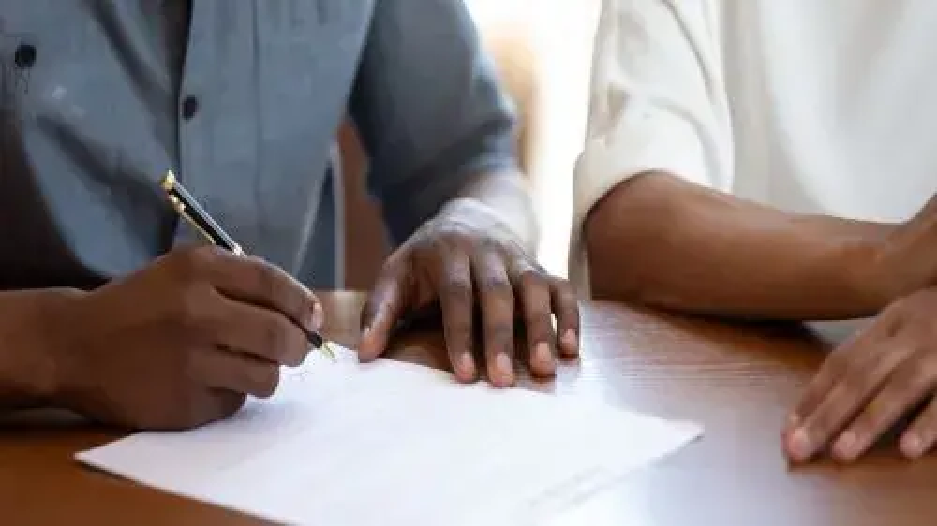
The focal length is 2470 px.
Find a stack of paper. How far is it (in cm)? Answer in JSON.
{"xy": [398, 452], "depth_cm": 125.0}
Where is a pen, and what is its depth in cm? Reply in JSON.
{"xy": [214, 233], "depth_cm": 135.5}
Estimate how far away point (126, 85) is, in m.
1.688
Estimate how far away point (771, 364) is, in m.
1.420
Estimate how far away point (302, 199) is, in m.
1.826
